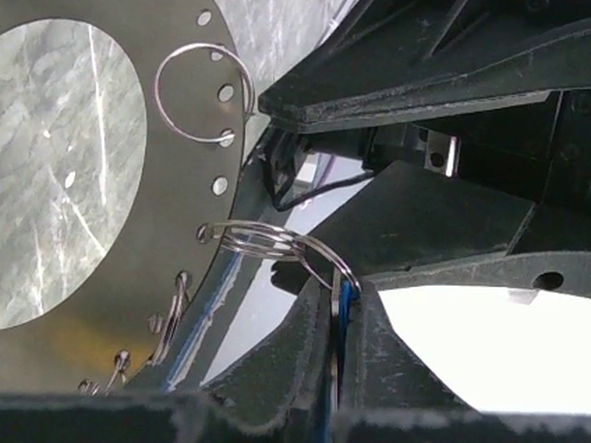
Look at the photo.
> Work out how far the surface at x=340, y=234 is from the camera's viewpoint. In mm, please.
169 millimeters
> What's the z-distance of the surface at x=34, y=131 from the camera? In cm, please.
27 centimeters
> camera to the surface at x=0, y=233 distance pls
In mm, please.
268 millimeters
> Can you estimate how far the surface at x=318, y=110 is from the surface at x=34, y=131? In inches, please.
7 inches
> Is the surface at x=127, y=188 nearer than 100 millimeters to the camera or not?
No
